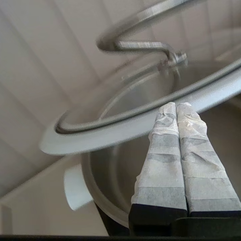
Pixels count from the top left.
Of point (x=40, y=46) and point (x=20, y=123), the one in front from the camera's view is point (x=40, y=46).
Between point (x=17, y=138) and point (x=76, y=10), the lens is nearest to point (x=76, y=10).
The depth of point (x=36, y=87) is 425 millimetres.
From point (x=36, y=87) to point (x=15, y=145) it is 139 millimetres.
